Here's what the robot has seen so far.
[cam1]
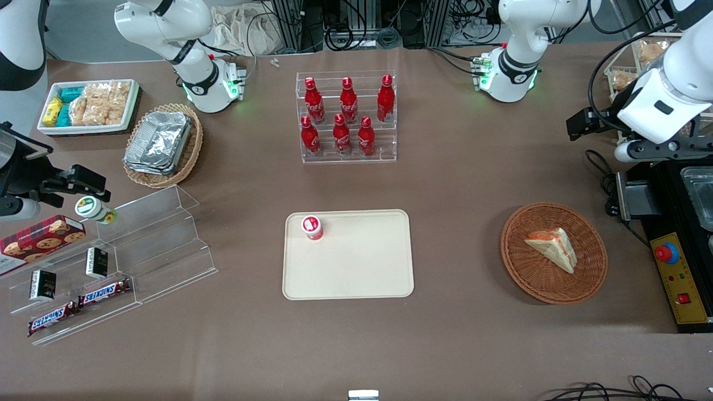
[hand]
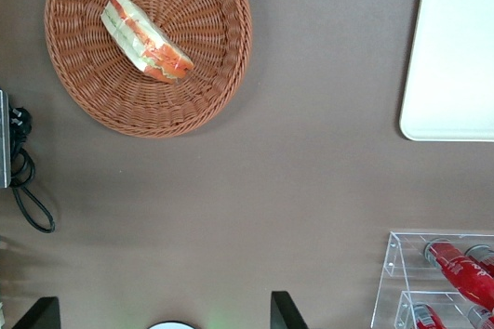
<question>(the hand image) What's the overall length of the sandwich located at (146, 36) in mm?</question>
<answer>It measures roughly 151 millimeters.</answer>
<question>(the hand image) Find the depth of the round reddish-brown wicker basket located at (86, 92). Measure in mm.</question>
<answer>Close to 550 millimeters.</answer>
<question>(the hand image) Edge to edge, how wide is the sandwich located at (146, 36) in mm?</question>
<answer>Approximately 55 millimeters.</answer>
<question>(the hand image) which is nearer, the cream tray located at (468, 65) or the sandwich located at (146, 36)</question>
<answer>Going with the sandwich.</answer>
